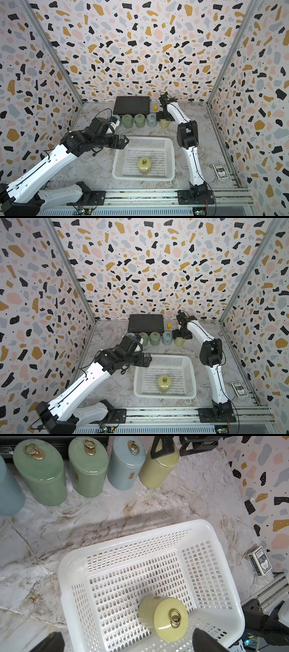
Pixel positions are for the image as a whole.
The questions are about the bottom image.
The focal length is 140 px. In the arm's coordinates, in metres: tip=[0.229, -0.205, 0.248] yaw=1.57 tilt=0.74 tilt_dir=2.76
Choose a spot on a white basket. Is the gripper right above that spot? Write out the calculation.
White basket: pixel (71, 571)
Spot straight below the gripper: (95, 605)
Error right in the image ≈ -0.050 m
Error up in the image ≈ 0.060 m
Image right, in the arm's axes = (cos(yaw), sin(yaw)) = (cos(1.57), sin(1.57)) = (0.001, 1.000)
Image up, in the arm's axes = (-sin(yaw), cos(yaw)) = (-1.000, 0.001)
Move = error right × image right + error up × image up = -0.050 × (0.001, 1.000) + 0.060 × (-1.000, 0.001) = (-0.060, -0.050) m
Goal = tip + move = (0.229, -0.205) + (-0.060, -0.050) = (0.169, -0.255) m
Distance to move = √((-0.060)² + (-0.050)²) = 0.078 m
Lined up (within 0.02 m)? 0.078 ≥ 0.02, so no
